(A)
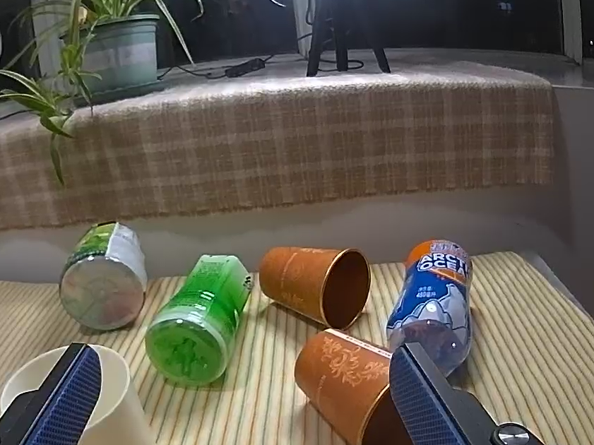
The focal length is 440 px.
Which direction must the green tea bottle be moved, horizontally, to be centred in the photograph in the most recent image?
Right.
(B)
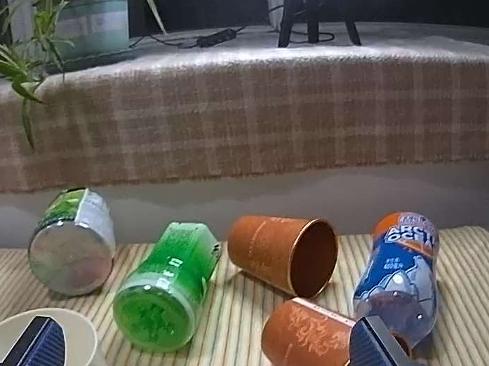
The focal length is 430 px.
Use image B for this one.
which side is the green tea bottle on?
Left.
